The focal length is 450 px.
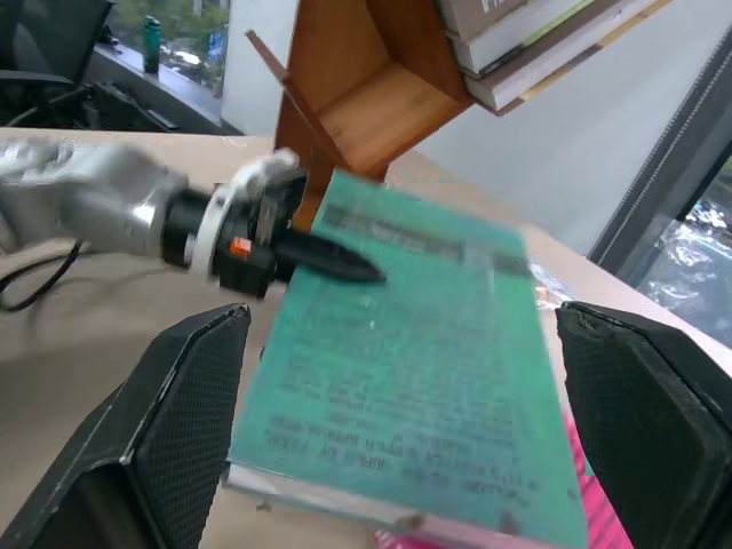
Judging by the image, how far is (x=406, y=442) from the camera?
0.189 m

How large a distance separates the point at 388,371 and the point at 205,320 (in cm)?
14.8

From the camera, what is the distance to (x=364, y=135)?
451 mm

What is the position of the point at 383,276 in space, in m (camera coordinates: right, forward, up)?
(0.014, 0.274, -0.003)

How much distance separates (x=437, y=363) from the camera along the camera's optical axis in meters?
0.232

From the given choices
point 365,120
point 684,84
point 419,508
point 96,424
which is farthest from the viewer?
point 684,84

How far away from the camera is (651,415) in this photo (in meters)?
0.067

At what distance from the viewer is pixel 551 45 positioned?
36.2 centimetres

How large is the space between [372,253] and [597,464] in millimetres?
220

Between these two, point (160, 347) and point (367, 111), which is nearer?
point (160, 347)

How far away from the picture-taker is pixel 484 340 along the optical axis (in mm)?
255

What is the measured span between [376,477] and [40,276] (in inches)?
11.86

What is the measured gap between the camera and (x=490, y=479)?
7.29 inches

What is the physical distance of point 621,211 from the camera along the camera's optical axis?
73.3 cm

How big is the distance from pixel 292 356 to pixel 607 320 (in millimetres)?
157

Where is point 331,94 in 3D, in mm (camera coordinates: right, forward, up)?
(-35, 522, 204)

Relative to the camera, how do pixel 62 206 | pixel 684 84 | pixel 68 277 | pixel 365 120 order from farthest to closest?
pixel 684 84 → pixel 365 120 → pixel 68 277 → pixel 62 206

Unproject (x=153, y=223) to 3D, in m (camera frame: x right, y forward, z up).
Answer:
(-0.120, 0.260, 0.028)

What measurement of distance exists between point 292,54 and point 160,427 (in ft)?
1.647

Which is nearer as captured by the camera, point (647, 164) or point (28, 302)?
point (28, 302)

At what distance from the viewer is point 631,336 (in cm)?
7.5

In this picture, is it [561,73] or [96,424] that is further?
[561,73]

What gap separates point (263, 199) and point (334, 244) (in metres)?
0.050
